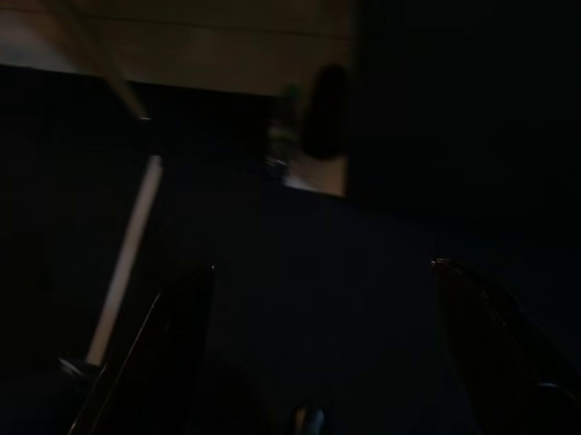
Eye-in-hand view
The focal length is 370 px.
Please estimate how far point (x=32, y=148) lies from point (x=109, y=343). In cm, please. ~51.0 cm
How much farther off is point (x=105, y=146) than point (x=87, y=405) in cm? ~75.0 cm
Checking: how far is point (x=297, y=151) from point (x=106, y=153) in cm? ~43.7 cm
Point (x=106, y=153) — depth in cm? ~80.6 cm
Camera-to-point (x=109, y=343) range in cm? ~67.2 cm
